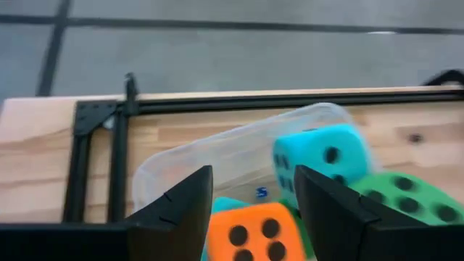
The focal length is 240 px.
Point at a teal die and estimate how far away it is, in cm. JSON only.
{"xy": [328, 148], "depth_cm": 22.8}
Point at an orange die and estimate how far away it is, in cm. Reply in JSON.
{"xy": [254, 234], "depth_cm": 19.8}
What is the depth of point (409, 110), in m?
0.50
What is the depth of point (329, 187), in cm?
8.0
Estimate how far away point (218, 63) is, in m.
1.53
